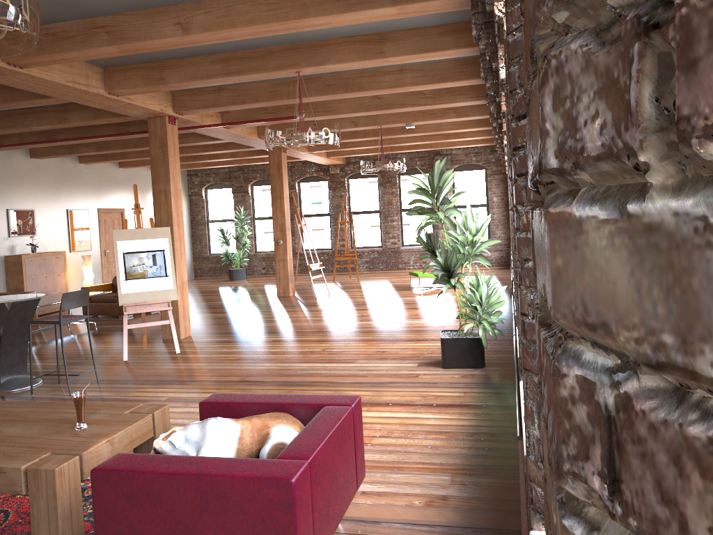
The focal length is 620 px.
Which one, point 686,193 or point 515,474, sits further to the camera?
point 515,474

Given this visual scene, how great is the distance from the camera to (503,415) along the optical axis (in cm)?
462

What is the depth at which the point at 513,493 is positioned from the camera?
3339 millimetres

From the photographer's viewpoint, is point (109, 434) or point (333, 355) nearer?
point (109, 434)

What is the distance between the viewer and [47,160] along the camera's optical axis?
42.4ft

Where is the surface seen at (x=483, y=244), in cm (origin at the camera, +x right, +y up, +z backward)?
(121, -6, -585)

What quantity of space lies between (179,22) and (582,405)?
5422mm

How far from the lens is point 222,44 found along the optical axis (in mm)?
6303

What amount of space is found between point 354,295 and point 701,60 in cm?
1233

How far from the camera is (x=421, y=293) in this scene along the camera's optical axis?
39.7 feet

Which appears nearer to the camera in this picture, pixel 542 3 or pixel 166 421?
pixel 542 3

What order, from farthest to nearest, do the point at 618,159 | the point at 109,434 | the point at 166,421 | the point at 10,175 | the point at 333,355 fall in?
1. the point at 10,175
2. the point at 333,355
3. the point at 166,421
4. the point at 109,434
5. the point at 618,159

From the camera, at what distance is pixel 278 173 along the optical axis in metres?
12.7

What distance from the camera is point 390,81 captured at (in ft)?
25.2

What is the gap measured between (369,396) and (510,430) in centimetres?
139

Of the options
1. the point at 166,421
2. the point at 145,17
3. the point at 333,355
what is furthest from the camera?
the point at 333,355

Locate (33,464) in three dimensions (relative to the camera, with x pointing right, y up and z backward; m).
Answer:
(-1.39, -0.97, -2.66)

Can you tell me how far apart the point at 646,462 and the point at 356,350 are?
7.09 m

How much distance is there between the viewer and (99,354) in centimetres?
779

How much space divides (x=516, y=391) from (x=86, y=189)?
41.1 feet

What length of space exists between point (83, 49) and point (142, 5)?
70 centimetres

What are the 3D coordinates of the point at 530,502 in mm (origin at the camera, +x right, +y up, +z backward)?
(492, -746, -1746)

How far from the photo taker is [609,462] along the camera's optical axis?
0.87 feet
